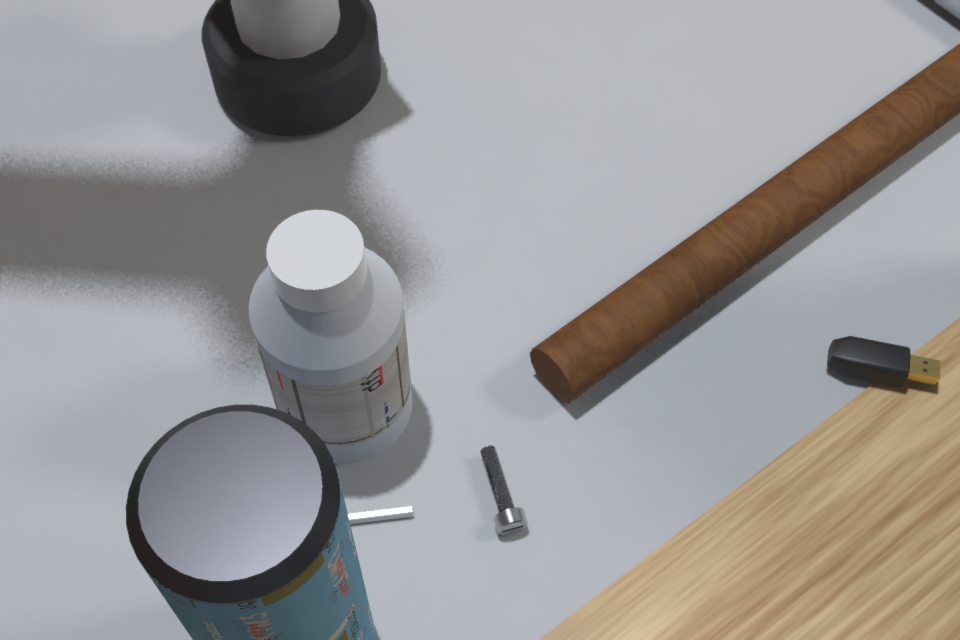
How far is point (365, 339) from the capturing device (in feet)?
1.261

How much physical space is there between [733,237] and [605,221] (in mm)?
59

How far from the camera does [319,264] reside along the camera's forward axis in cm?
36.7

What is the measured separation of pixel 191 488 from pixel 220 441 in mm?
14

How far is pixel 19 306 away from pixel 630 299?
24.3cm

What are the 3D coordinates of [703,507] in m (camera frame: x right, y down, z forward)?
(0.081, 0.068, 0.437)

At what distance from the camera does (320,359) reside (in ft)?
1.255

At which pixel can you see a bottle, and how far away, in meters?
[333, 335], 0.379 meters

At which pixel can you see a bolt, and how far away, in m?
[507,511], 0.424 m

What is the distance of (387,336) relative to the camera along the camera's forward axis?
390 mm

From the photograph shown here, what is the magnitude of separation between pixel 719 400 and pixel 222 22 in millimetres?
262

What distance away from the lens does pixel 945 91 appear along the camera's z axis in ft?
1.672

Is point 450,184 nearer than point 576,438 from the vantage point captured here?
No

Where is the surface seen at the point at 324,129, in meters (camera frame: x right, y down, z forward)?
(-0.068, -0.083, 0.522)

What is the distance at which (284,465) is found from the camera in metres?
0.299

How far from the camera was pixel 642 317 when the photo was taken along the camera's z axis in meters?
0.451

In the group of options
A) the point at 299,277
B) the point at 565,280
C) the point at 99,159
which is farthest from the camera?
the point at 99,159

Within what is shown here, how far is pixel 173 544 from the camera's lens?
288 millimetres
